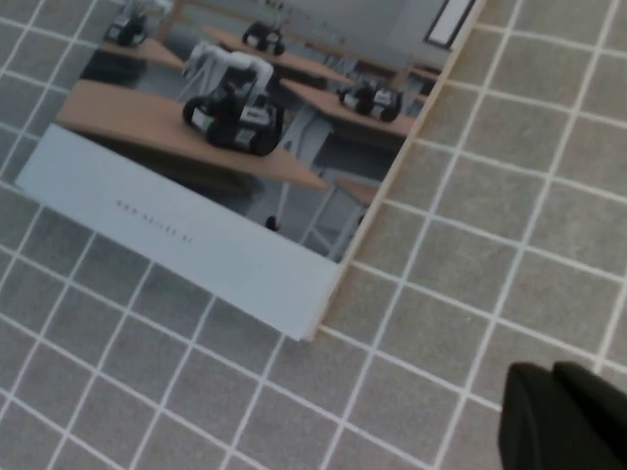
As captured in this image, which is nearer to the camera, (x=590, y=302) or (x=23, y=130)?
(x=590, y=302)

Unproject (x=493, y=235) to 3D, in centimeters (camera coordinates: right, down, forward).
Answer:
(9.1, -0.6, 29.8)

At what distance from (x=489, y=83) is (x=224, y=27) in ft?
0.527

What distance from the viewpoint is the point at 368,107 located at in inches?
12.79

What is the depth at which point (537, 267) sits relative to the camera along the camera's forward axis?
0.288m

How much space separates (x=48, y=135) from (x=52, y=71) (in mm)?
67

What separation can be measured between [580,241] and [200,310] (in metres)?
0.201

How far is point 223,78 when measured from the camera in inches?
13.85

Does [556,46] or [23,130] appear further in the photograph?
[23,130]

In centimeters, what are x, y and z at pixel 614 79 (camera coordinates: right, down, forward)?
(15.4, -8.5, 30.4)

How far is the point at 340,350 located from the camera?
30.5 cm

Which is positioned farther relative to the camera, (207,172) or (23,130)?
(23,130)

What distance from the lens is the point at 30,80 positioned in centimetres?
42.2

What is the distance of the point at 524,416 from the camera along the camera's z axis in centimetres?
9.9

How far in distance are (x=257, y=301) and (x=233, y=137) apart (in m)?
0.096

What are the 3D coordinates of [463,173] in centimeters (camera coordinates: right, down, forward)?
(8.0, -3.9, 31.2)

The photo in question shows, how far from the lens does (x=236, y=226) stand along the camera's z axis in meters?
0.318

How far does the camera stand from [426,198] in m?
0.314

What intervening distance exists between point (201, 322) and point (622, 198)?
225 millimetres

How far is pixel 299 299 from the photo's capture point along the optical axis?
0.302 m

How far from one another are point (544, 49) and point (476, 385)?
0.181 meters
